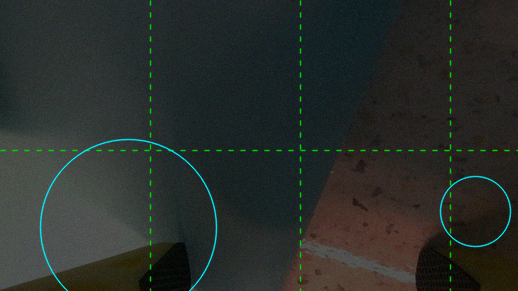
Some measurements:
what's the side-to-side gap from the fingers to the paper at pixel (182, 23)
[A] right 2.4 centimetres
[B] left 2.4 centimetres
[B]
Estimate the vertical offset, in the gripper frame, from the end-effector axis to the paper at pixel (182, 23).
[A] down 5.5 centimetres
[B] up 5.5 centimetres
[B]
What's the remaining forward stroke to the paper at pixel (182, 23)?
0.6 centimetres
